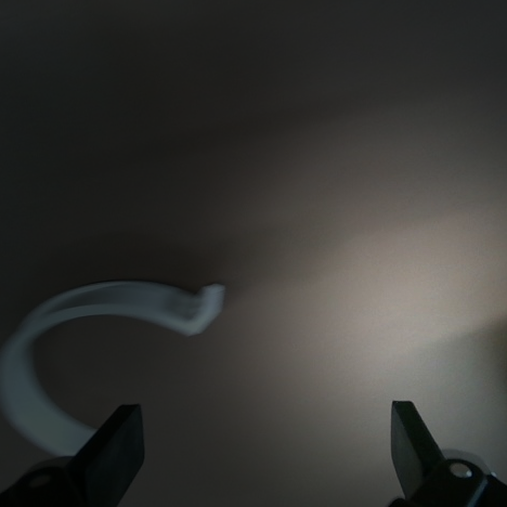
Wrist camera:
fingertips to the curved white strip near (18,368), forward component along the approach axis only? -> I'd say 11.4 centimeters.
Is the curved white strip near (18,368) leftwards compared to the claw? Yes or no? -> yes
